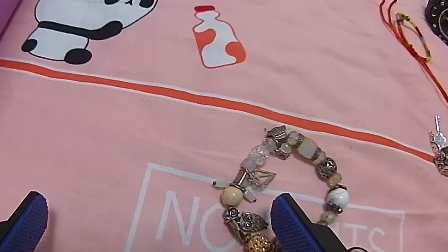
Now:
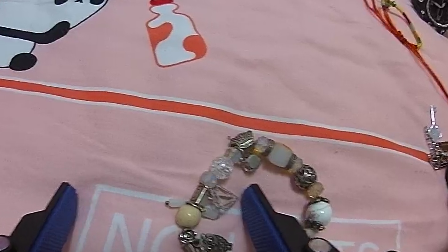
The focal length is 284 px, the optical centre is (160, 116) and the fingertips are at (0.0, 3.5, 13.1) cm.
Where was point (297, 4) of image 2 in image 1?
[321, 16]
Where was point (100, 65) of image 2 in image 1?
[152, 63]
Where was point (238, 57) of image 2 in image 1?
[271, 63]
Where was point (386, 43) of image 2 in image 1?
[398, 55]
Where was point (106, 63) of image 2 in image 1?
[158, 62]
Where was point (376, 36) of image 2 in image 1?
[389, 48]
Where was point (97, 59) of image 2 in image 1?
[149, 58]
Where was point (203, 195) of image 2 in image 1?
[244, 178]
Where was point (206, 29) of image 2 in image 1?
[244, 36]
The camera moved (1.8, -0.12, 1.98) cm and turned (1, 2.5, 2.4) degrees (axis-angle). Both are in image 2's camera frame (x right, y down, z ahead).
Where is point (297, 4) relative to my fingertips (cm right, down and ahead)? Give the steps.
Match in image 1: (321, 16)
Lens distortion: too large to triangulate
Estimated depth ≈ 16.5 cm
Right of the camera ≈ 9.3 cm
Down from the camera ≈ -7.5 cm
From the fingertips = (right, down, depth) - fingertips = (9.3, -7.5, 16.5) - (0.0, 3.5, 13.1) = (9.3, -11.0, 3.4) cm
Between the fingers? no
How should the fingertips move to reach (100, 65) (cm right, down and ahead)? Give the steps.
Match in image 1: (152, 63)
Lens distortion: small
Without the rotation = (152, 63) rotated by (-1, -2.5, -2.4) degrees = (138, 69)
Parallax in x = 138 - 100 = 38 px
Pixels from centre = 138 - 160 = -22 px
Depth = (focal length · move right - pixels from centre · move ahead) / parallax = (284 · 1.8 - (-22) · 1.98) / 38 = (511.2 - (-43.56)) / 38 = 554.76 / 38 = 14.6 cm
Right of the camera = (x - centre x) · depth / focal length = (100 - 160) · 14.6 / 284 = -3.1 cm
Down from the camera = (y - centre y) · depth / focal length = (65 - 116) · 14.6 / 284 = -2.6 cm
From the fingertips = (right, down, depth) - fingertips = (-3.1, -2.6, 14.6) - (0.0, 3.5, 13.1) = (-3.1, -6.1, 1.5) cm
Between the fingers? no
